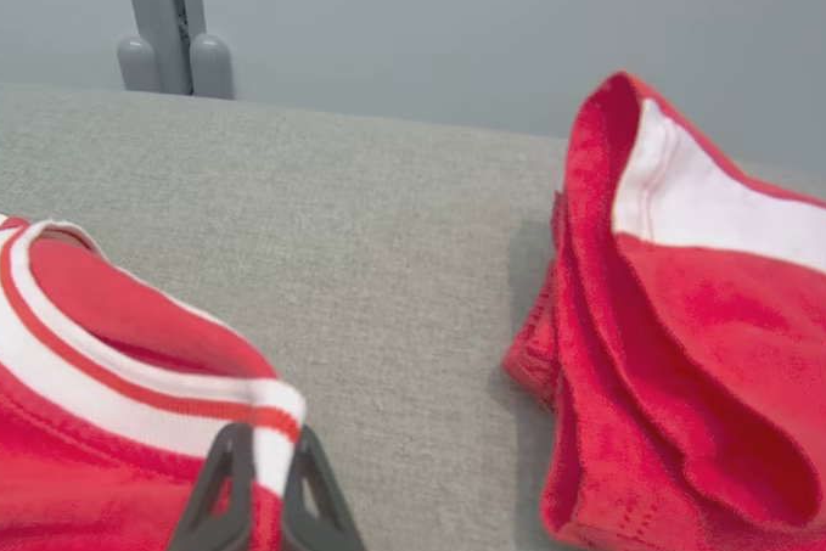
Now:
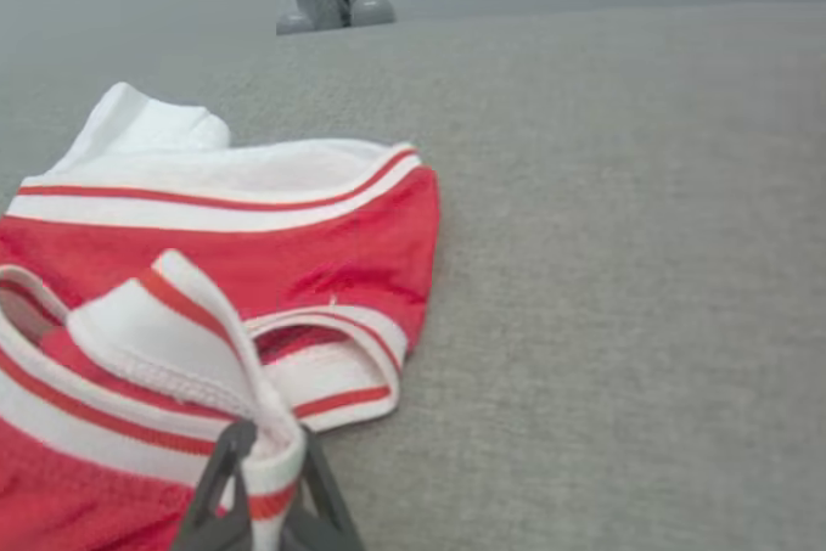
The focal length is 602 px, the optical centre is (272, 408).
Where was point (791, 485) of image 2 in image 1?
out of view
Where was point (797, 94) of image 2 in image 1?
[473, 237]
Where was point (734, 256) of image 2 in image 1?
[386, 380]
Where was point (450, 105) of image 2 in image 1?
[211, 206]
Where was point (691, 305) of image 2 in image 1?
[345, 421]
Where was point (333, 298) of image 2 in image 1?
hidden
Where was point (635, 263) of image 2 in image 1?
[315, 379]
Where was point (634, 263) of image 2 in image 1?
[314, 379]
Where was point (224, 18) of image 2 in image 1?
[65, 33]
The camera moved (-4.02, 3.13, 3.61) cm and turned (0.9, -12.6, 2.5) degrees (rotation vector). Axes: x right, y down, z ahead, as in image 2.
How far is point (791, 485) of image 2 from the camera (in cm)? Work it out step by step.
Same point in image 1: out of view, so can't triangulate
Depth by eye ~ 12.3 cm
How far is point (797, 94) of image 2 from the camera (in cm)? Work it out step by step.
Same point in image 1: (473, 237)
Lens distortion: too large to triangulate
Depth by eye ~ 19.0 cm
